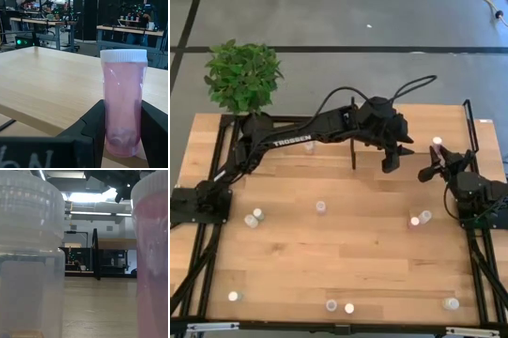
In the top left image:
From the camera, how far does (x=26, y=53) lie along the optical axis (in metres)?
0.306

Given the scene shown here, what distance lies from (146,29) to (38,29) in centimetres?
261.9

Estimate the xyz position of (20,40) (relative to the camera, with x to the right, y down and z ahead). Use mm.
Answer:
(-1477, -1030, 3770)

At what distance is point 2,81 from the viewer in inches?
7.45

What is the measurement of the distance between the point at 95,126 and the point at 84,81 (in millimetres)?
124

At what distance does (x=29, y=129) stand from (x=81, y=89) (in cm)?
20.9

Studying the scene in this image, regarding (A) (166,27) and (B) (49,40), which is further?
(B) (49,40)

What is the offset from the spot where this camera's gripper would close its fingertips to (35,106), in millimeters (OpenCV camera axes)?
(-69, 2, 34)

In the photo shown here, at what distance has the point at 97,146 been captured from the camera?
0.238ft

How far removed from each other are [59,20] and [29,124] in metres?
3.747

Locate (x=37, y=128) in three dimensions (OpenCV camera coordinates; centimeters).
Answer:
(-3.7, 3.6, 12.8)

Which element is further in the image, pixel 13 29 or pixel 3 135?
pixel 13 29

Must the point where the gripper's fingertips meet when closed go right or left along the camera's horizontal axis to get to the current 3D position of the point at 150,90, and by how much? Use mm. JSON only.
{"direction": "right", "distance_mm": 51}

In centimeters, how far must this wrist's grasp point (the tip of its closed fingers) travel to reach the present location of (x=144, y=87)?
8.6

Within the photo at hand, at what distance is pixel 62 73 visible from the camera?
0.711 ft

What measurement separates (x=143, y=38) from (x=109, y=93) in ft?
10.024

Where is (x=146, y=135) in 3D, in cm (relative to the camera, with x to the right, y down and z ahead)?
(3.5, 2.9, 8.0)

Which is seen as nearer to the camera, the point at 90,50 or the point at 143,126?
the point at 143,126

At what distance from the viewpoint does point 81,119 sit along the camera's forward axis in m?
0.077

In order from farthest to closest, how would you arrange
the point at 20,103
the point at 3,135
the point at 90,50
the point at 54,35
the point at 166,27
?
the point at 90,50
the point at 54,35
the point at 166,27
the point at 3,135
the point at 20,103

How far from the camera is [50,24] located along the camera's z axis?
131.25 inches

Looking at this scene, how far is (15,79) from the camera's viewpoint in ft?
0.635

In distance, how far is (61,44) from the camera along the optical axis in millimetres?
4150

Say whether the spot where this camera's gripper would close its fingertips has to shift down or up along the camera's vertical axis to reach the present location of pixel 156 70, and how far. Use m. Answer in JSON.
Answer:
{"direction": "up", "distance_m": 0.039}

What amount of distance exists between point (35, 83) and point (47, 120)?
7.3cm

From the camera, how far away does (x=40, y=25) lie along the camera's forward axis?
12.482 ft

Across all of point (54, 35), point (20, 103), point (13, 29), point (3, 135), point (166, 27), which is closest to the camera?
point (20, 103)
